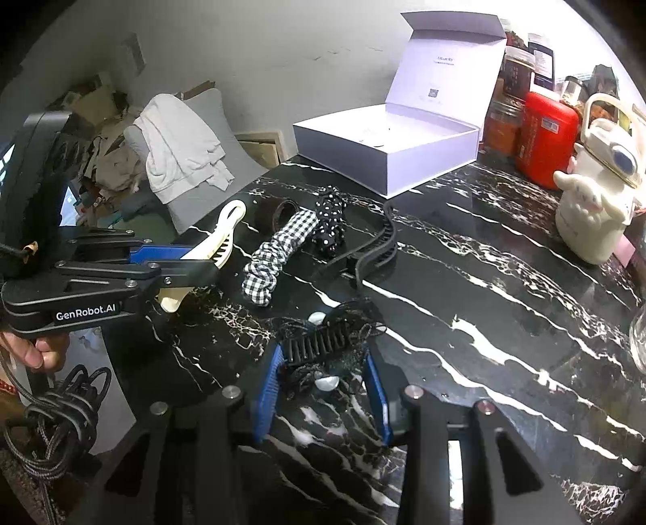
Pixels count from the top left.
1. Okay, the surface at <351, 308> versus the surface at <154, 330>: which one's closer to the camera? Answer in a sentence.
Between the surface at <351, 308> and the surface at <154, 330>, the lens is nearest to the surface at <351, 308>.
2. Which of the surface at <339, 226> or the surface at <194, 370> is the shorter distance from the camera? Answer in a sentence.
Measured from the camera, the closer of the surface at <339, 226> and the surface at <194, 370> is the surface at <194, 370>.
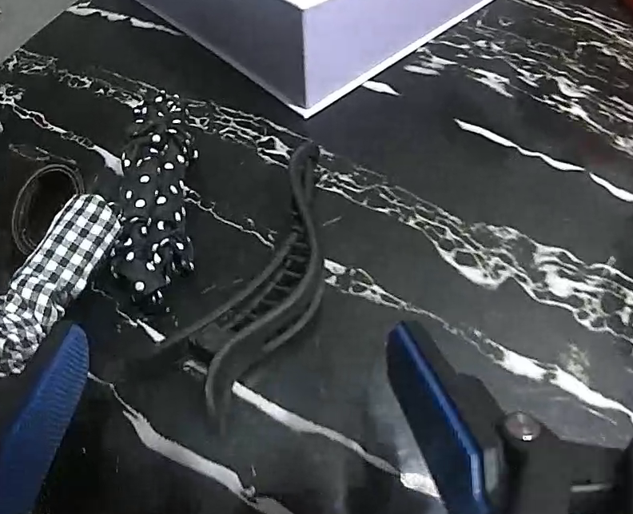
3. Okay, the surface at <25, 425> versus the surface at <167, 472>: which one's closer to the camera? Answer in a sentence.
Between the surface at <25, 425> and the surface at <167, 472>, the lens is nearest to the surface at <25, 425>.
4. Which of the surface at <332, 348> or the surface at <347, 209> is the shorter distance from the camera? Answer in a sentence.
Measured from the camera, the closer of the surface at <332, 348> and the surface at <347, 209> is the surface at <332, 348>.
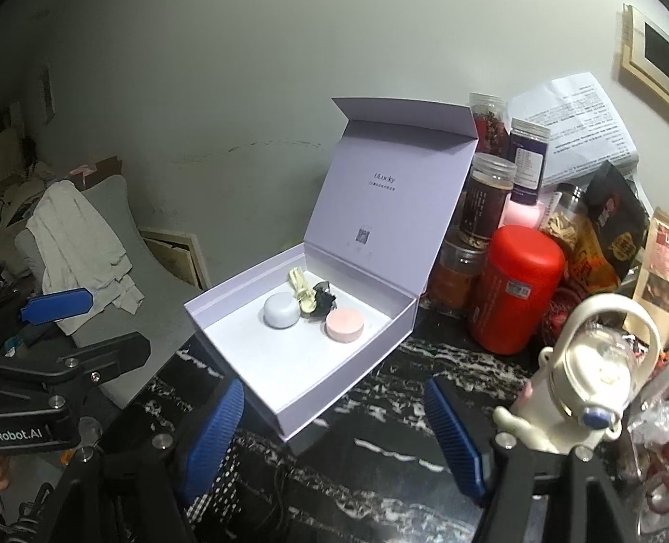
5. Okay, the surface at <302, 176> versus the surface at <372, 276>: which one's closer to the camera? Answer in a sentence.
Between the surface at <302, 176> and the surface at <372, 276>, the lens is nearest to the surface at <372, 276>.
6. Which of the surface at <217, 225> or the surface at <293, 346> is the shorter distance from the camera? Answer in a sentence.
Measured from the camera, the closer of the surface at <217, 225> and the surface at <293, 346> is the surface at <293, 346>.
